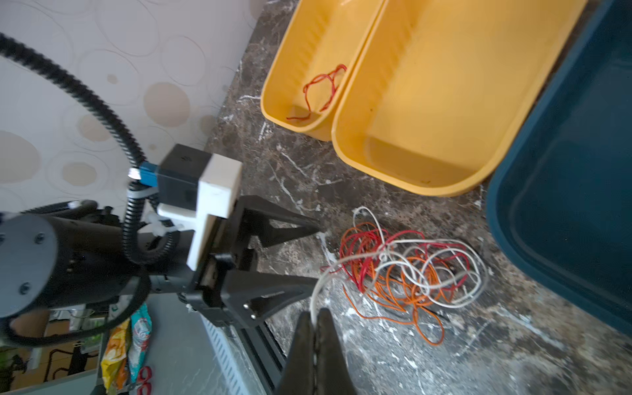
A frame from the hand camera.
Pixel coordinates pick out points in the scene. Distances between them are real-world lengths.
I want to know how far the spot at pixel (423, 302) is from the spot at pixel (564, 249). around 11.7 centimeters
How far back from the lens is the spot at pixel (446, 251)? around 22.0 centimeters
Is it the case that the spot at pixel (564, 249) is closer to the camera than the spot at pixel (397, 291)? yep
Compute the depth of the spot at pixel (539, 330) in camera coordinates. around 17.2 centimeters
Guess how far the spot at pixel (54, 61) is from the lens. around 42.6 centimeters
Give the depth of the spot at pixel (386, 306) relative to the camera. around 24.3 centimeters
